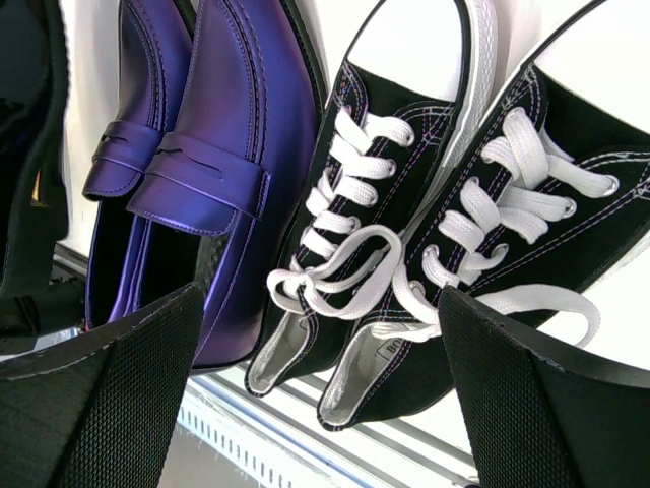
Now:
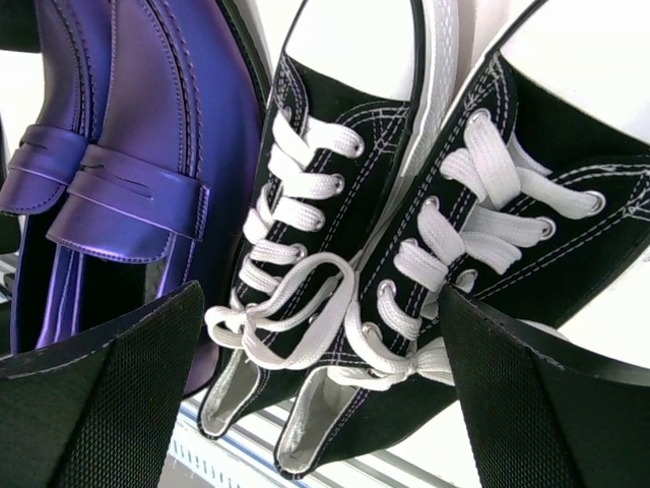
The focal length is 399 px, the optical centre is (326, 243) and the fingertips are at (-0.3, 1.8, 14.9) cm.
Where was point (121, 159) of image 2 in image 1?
[197, 145]
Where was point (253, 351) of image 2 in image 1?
[314, 301]
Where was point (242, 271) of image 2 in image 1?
[304, 239]
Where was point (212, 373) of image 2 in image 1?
[252, 347]
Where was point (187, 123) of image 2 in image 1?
[256, 117]
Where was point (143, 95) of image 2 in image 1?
[219, 92]
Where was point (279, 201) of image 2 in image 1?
[341, 180]
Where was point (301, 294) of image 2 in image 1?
[351, 263]
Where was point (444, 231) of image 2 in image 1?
[482, 200]
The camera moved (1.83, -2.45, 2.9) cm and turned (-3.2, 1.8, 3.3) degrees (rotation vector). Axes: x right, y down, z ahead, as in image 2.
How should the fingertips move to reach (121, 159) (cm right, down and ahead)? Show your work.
Same point in image 1: (197, 145)
Lens distortion: small
Without the rotation = (197, 145) rotated by (3.2, -1.8, -3.3) degrees = (175, 128)
Shift in x = 175 - 121 = 54 px
Pixels from centre = 175 - 326 = -151 px
Depth = (focal length × move right - pixels from centre × move ahead) / shift = (399 × 1.83 - (-151) × 2.9) / 54 = (730.17 - (-437.9)) / 54 = 1168.07 / 54 = 21.6 cm
Right of the camera ≈ -11.2 cm
Down from the camera ≈ -4.6 cm
From the fingertips = (right, down, depth) - fingertips = (-11.2, -4.6, 21.6) - (-0.3, 1.8, 14.9) = (-10.9, -6.4, 6.7) cm
Would the fingertips close on that exact spot? no
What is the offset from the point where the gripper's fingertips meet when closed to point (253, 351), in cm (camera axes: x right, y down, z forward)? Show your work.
Same point in image 1: (314, 301)
Lens distortion: small
Without the rotation = (314, 301) rotated by (3.2, -1.8, -3.3) degrees = (304, 279)
Shift in y = 279 - 351 = -72 px
Pixels from centre = 279 - 243 = 36 px
Depth = (focal length × move down - pixels from centre × move ahead) / shift = (399 × (-2.45) - 36 × 2.9) / (-72) = (-977.55 - 104.4) / (-72) = -1081.95 / (-72) = 15.0 cm
Right of the camera = (x - centre x) × depth / focal length = (253 - 326) × 15.0 / 399 = -2.7 cm
Down from the camera = (y - centre y) × depth / focal length = (351 - 243) × 15.0 / 399 = 4.1 cm
From the fingertips = (right, down, depth) - fingertips = (-2.7, 4.1, 15.0) - (-0.3, 1.8, 14.9) = (-2.4, 2.3, 0.1) cm
Would the fingertips close on that exact spot? maybe
